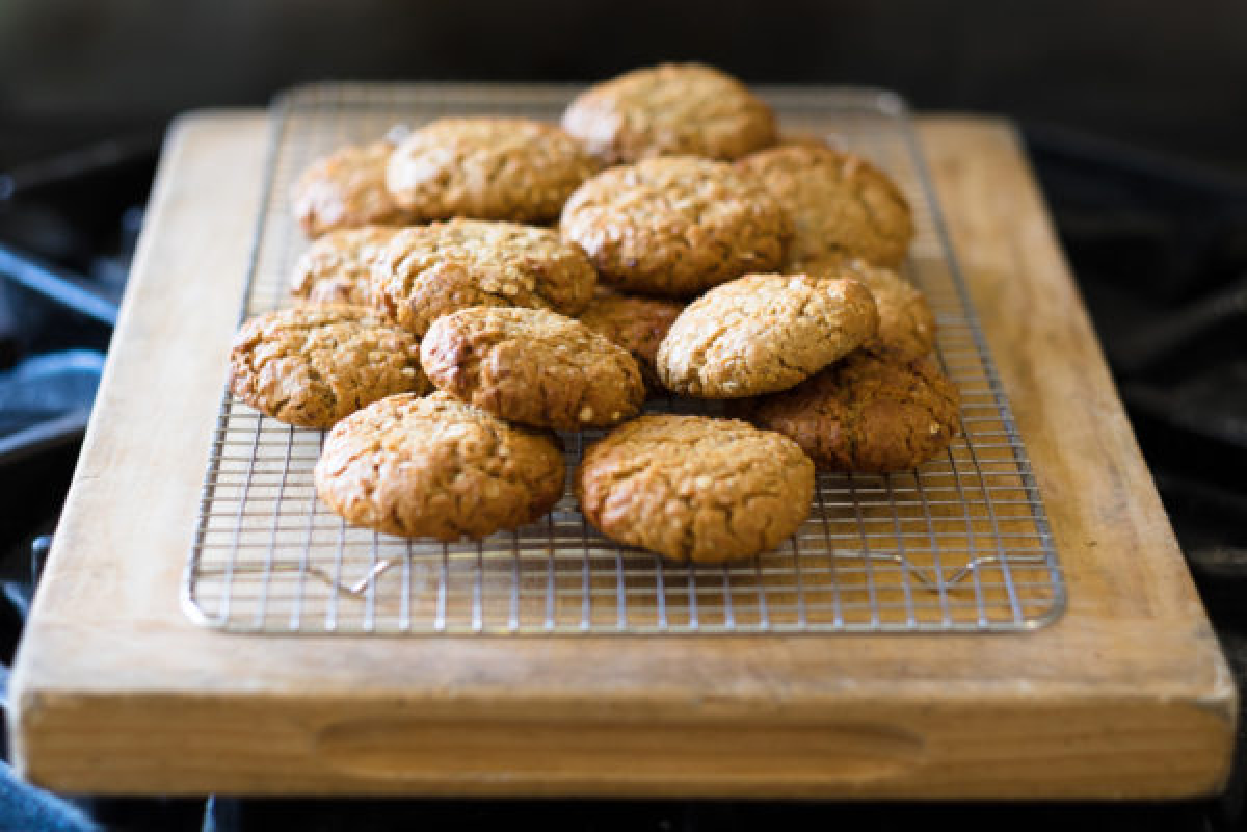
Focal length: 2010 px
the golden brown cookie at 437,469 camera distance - 59 centimeters
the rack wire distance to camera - 60 centimeters
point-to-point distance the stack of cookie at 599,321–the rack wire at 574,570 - 10 centimeters
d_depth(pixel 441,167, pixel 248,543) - 11 centimeters
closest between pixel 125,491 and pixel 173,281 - pixel 125,491
